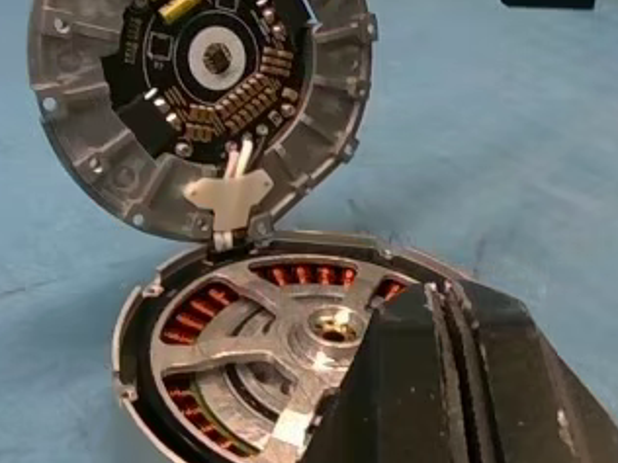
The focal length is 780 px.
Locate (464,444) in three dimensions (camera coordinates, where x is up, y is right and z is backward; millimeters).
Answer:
(-19, 14, -69)

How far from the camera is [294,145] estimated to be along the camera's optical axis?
0.670 feet

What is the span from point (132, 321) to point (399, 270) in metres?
0.069

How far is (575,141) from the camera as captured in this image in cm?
36.1

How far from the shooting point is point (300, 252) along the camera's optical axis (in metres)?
0.206

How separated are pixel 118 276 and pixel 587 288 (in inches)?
6.25

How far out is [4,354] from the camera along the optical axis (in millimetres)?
210

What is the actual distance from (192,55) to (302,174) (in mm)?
42

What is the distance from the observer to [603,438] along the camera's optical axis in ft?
0.227

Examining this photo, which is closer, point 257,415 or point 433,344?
point 433,344

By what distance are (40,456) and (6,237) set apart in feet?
0.298

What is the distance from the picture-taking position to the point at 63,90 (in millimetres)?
173

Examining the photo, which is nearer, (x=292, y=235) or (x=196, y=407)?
(x=196, y=407)

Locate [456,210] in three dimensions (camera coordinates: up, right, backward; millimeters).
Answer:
(8, 58, -295)

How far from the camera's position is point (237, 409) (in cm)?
16.4

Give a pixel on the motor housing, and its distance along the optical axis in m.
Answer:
(214, 405), 0.162 m

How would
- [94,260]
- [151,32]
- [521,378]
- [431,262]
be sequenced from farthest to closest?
1. [94,260]
2. [431,262]
3. [151,32]
4. [521,378]

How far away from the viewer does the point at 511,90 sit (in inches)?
15.76
